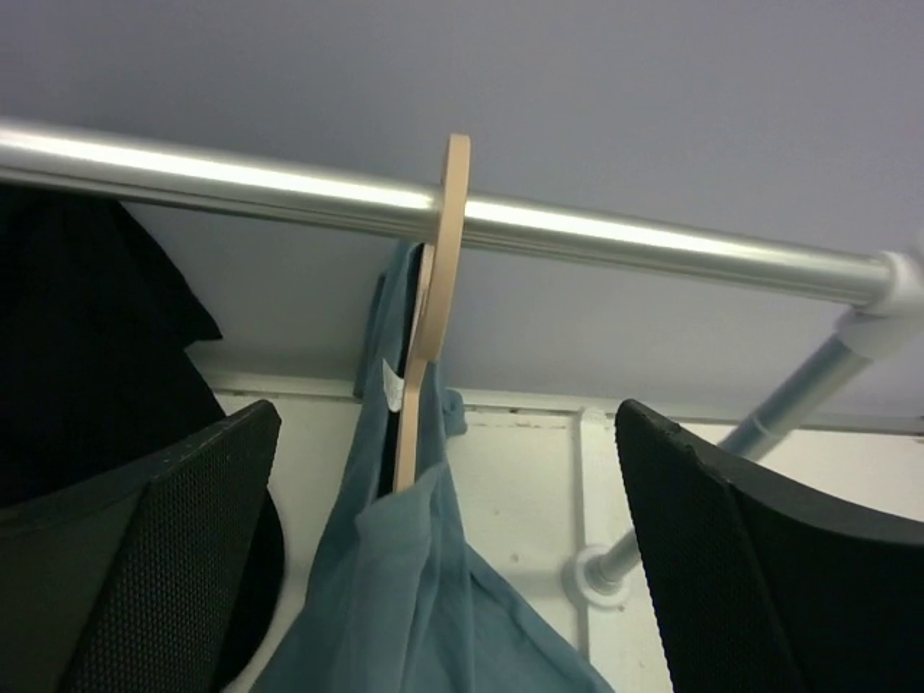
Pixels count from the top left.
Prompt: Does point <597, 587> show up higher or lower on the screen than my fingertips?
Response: Lower

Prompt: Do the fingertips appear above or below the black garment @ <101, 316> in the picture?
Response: Below

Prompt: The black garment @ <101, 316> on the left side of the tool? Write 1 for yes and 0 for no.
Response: 1

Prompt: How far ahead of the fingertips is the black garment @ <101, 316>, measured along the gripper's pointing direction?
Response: Roughly 0.196 metres

